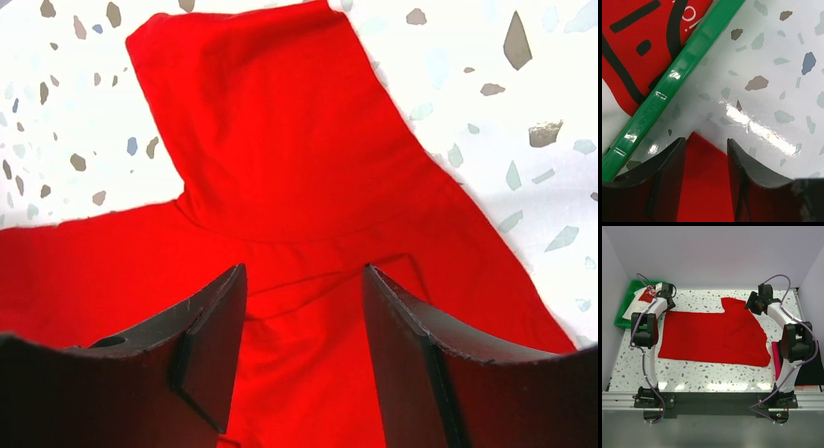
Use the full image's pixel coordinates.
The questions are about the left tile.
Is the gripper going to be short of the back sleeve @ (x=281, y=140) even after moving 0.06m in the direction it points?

Yep.

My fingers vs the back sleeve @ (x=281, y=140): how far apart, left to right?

For the back sleeve @ (x=281, y=140): 15mm to the left.

